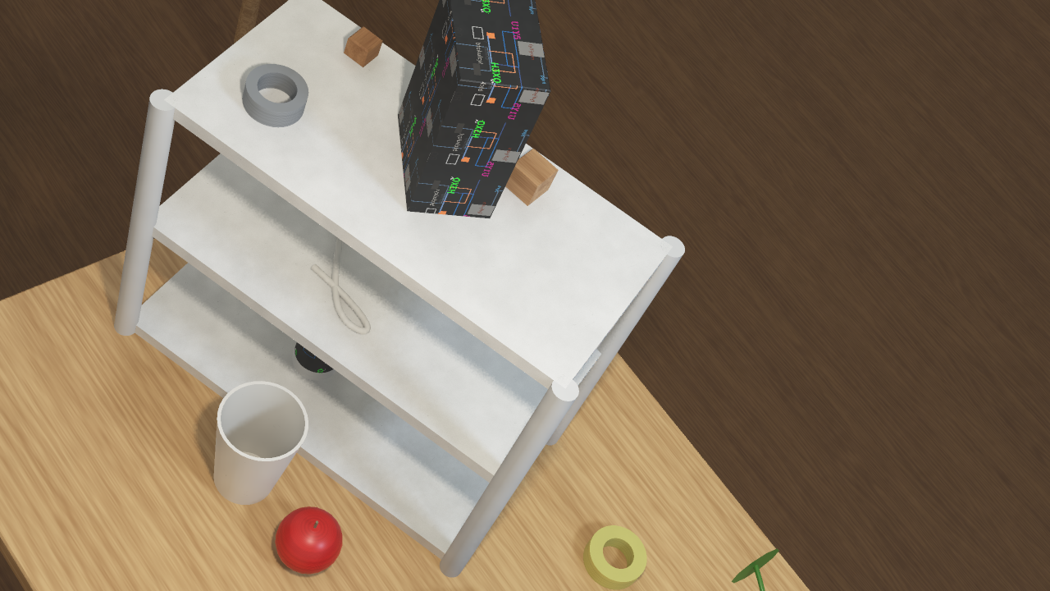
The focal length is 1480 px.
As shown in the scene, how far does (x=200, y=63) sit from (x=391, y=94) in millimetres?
1384

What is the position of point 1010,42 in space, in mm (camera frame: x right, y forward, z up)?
(1072, 3271, 559)

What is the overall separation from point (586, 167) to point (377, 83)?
144.8 cm

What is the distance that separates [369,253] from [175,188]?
130.6cm

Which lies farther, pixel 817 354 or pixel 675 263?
pixel 817 354

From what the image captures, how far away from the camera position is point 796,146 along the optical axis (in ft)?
9.42

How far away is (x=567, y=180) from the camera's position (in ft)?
4.09

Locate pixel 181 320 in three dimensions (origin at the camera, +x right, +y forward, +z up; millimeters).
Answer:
(-332, 1430, -24)

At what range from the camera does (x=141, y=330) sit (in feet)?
4.63

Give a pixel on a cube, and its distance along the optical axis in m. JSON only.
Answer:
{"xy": [531, 176], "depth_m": 1.197}

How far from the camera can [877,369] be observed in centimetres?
261.3

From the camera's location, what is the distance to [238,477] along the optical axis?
1.30 m

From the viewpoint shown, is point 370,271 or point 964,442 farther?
point 964,442

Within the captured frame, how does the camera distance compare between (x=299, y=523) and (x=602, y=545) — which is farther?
(x=602, y=545)

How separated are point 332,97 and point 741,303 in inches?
58.92

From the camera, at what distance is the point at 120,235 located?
2.29m

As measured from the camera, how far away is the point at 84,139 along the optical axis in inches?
93.30

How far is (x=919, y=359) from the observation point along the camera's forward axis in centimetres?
265.8
